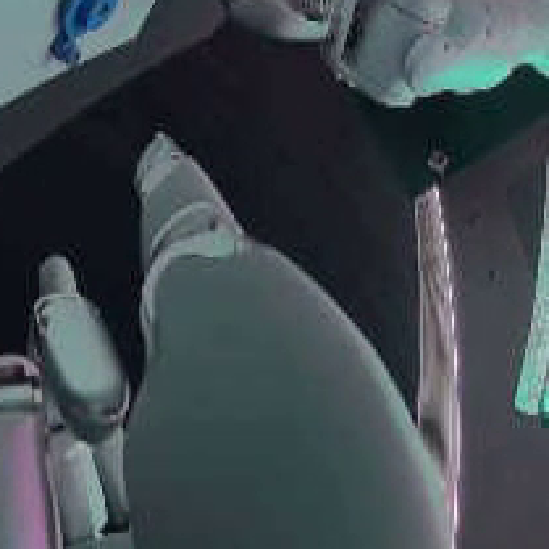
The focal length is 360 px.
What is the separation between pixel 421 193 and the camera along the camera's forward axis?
2795 millimetres

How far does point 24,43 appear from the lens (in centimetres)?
19.0

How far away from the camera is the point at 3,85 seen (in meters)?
0.20

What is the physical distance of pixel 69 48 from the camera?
0.764 feet

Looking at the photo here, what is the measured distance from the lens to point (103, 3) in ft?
0.73
